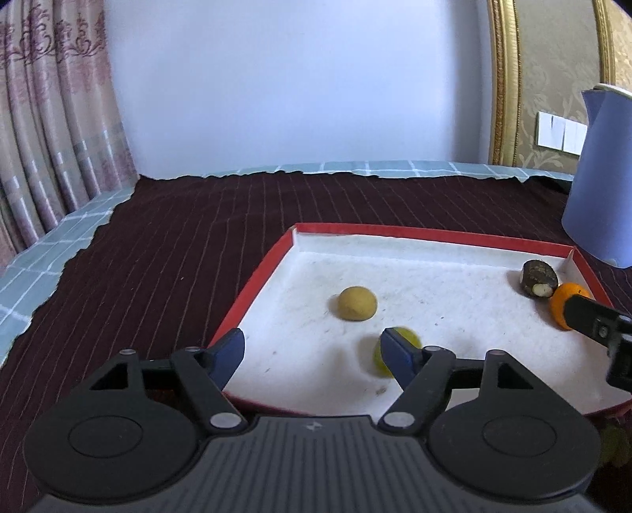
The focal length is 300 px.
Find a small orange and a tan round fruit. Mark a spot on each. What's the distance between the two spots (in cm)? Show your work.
Small orange: at (565, 291), depth ~ 18.4 cm
Tan round fruit: at (356, 302), depth ~ 22.0 cm
Difference across the image ~ 18.3 cm
Depth difference = 22.0 - 18.4 = 3.6 cm
Distance = sqrt(difference across the image**2 + depth difference**2) = sqrt(18.3**2 + 3.6**2) = 18.7 cm
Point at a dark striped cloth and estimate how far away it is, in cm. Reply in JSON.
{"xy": [158, 276], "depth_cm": 30.9}
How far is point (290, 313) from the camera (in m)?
0.247
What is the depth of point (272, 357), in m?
0.211
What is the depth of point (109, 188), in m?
0.918
